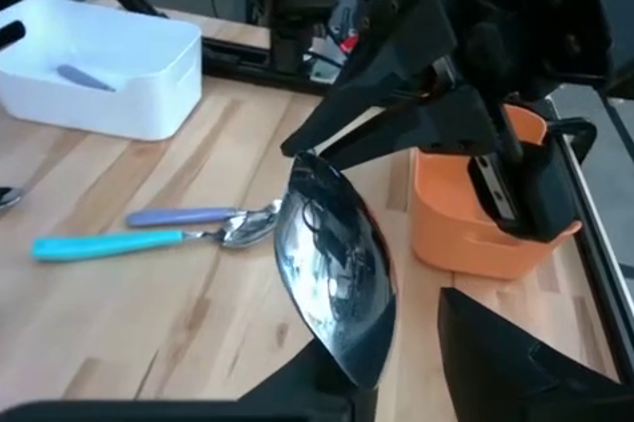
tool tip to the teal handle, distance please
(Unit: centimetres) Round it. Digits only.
34
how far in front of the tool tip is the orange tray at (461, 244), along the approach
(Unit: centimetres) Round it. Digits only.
24
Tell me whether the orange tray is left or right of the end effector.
right
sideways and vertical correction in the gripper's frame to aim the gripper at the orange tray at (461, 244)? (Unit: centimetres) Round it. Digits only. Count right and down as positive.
(6, 8)
